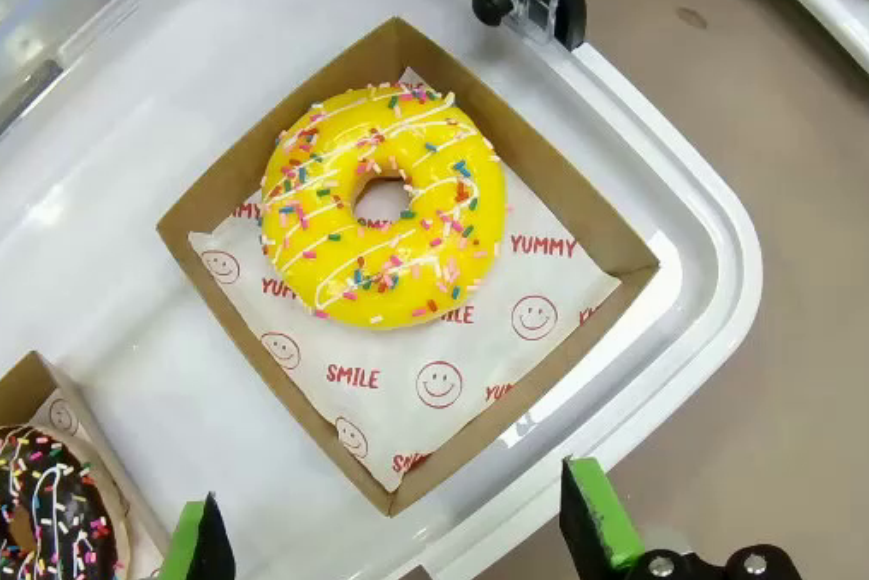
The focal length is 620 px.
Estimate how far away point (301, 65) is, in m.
0.269
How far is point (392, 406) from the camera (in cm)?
23.7
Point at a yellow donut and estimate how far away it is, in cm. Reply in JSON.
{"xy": [396, 276], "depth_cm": 21.1}
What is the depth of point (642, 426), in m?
0.201
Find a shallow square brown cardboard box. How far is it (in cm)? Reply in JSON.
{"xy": [396, 47], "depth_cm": 24.2}
